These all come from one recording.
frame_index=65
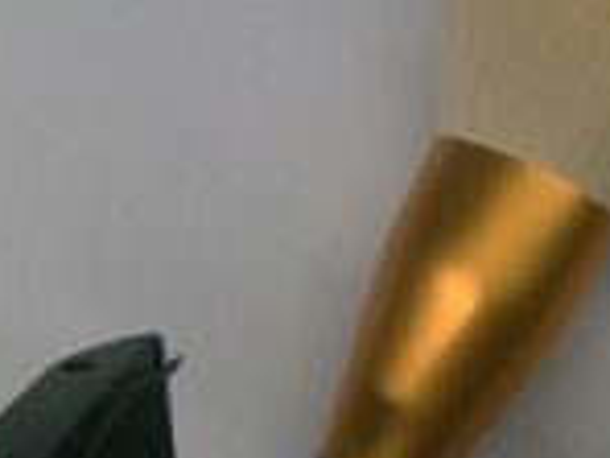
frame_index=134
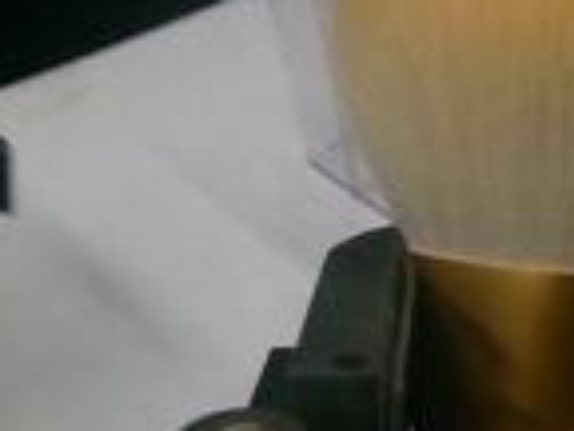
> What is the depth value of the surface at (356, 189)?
37.3cm
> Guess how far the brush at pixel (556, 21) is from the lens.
6.8cm
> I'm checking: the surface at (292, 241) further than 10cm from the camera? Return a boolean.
true
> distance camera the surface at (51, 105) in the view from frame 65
15.7cm
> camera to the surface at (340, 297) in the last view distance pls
8.1cm
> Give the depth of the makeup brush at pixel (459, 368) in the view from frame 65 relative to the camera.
11.2cm
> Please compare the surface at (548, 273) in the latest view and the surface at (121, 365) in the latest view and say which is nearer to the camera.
the surface at (548, 273) in the latest view
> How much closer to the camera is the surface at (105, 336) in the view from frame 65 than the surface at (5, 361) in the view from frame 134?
18.7cm
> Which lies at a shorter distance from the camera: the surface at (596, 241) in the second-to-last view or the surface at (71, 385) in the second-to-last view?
the surface at (71, 385) in the second-to-last view
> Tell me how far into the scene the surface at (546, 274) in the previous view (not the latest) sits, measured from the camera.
11.1cm
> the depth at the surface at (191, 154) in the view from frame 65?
14.9cm
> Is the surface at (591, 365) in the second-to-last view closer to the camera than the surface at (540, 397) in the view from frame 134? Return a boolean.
false
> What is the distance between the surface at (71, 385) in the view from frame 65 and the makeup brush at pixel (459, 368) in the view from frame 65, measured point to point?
4.9cm
